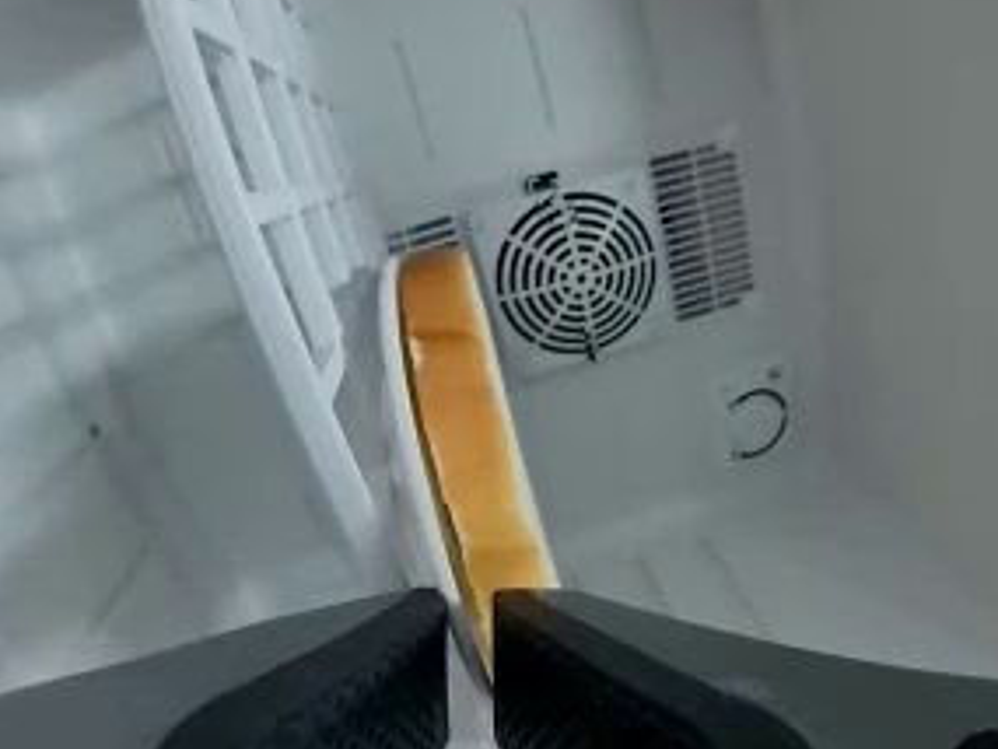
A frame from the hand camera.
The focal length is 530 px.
the round fan grille at (572, 278), width
0.081 meters
In this picture, how far from the camera is the round fan grille at (572, 278)?
0.247 meters
